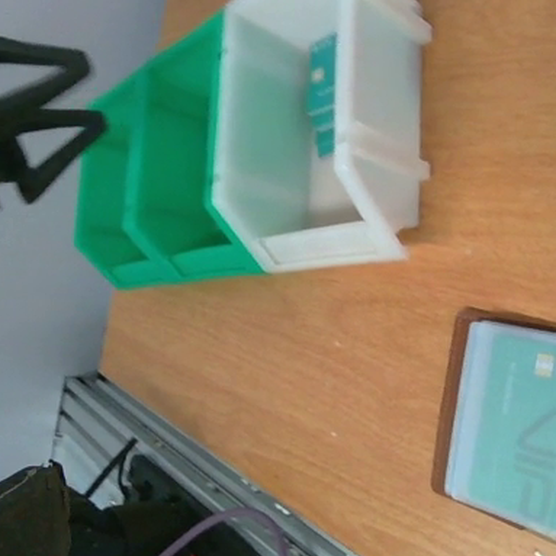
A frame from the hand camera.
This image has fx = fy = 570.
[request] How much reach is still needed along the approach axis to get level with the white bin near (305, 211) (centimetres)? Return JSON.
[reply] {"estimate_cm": 33.2}
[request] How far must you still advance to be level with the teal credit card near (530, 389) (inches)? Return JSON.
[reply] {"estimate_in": 6.3}
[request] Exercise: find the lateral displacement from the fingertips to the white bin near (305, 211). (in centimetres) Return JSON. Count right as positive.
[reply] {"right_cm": -1.8}
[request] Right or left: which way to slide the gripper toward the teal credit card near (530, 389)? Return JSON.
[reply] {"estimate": "right"}
